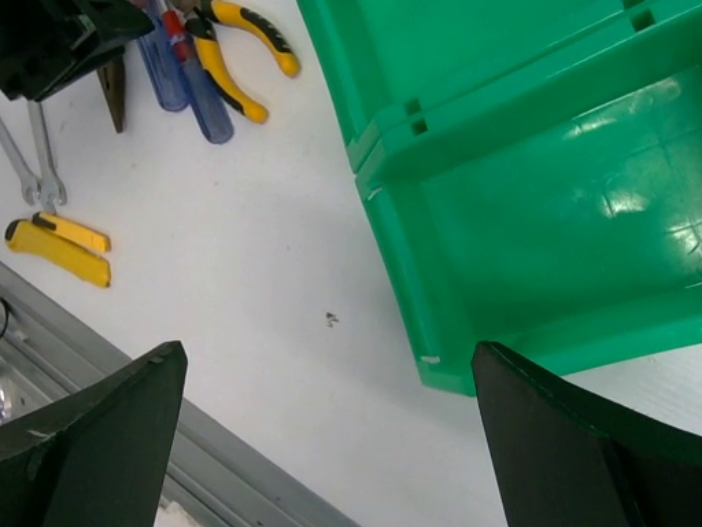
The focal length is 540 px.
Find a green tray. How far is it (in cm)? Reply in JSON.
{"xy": [566, 214], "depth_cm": 27.2}
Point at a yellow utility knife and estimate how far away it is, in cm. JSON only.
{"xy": [51, 238], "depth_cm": 46.0}
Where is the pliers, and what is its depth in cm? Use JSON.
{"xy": [198, 4], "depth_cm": 36.7}
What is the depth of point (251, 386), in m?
0.381
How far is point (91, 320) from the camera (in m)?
0.459
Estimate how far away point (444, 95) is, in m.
0.223
